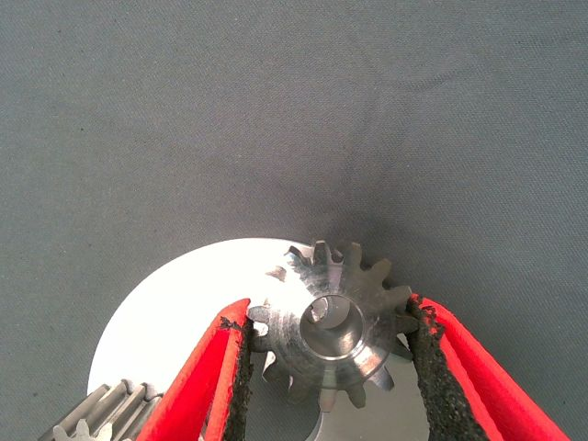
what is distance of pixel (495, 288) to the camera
Approximately 0.148 m.
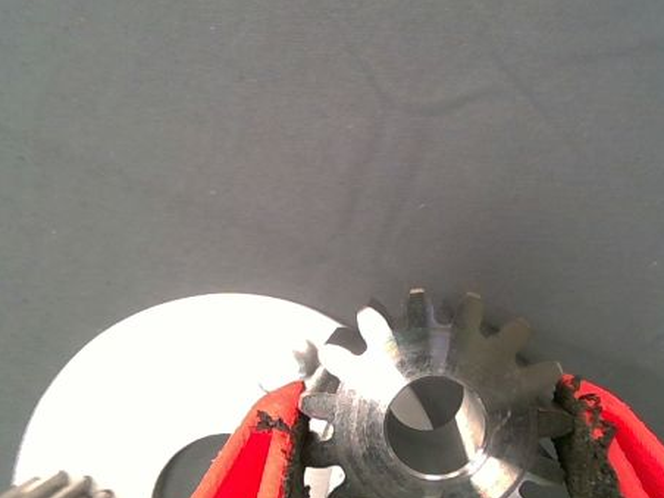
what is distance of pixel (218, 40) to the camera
Approximately 0.192 m.
